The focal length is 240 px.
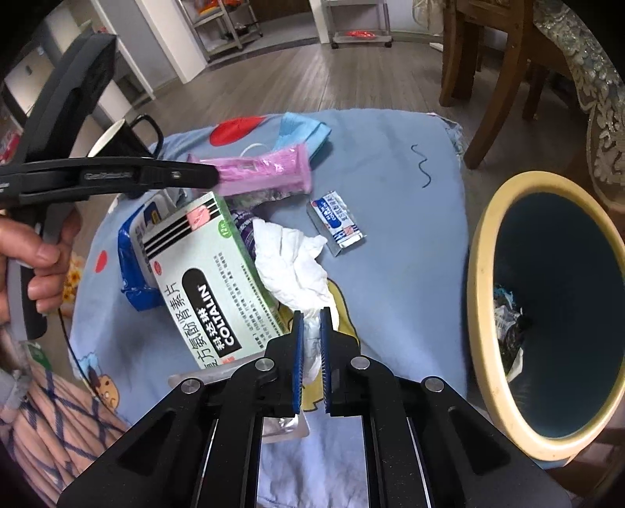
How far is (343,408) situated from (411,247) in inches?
5.40

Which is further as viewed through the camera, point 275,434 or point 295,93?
point 295,93

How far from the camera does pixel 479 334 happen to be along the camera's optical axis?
0.366 feet

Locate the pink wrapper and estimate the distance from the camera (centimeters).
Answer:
(266,172), 18.3 centimeters

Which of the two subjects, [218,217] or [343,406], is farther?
[218,217]

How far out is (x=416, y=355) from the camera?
0.14 metres

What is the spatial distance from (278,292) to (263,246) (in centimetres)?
3.3

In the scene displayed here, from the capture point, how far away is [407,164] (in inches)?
7.99

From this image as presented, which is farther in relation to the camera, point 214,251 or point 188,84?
point 188,84

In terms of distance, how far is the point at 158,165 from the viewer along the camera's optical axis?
11.2 centimetres

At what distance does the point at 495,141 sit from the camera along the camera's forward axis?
0.49 meters

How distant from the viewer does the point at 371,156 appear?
0.22 metres

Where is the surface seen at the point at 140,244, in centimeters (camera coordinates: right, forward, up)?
(-17.6, 19.9, 1.4)

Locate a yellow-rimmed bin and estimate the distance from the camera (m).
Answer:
(481, 274), 0.125 m

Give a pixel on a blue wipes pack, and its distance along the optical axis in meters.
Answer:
(133, 250), 0.201 meters

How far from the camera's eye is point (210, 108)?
89.6 centimetres

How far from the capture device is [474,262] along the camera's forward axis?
13.2 cm

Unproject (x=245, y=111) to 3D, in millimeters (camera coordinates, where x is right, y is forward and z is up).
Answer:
(-264, 777, 568)

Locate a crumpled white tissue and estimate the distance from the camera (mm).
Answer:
[291, 258], 155 mm

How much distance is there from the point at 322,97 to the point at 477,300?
32.87 inches

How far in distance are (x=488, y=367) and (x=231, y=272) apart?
169 millimetres
